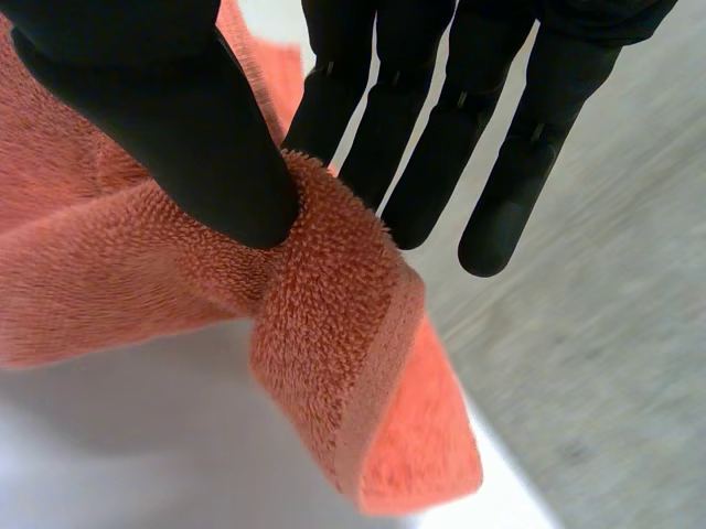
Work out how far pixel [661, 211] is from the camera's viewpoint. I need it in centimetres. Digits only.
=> 51.1
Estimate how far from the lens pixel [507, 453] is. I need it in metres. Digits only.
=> 0.553
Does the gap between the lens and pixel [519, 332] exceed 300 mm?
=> yes
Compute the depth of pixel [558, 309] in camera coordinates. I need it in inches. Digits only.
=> 21.9
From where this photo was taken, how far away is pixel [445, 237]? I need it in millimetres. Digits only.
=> 675
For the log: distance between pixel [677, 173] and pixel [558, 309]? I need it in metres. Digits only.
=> 0.209
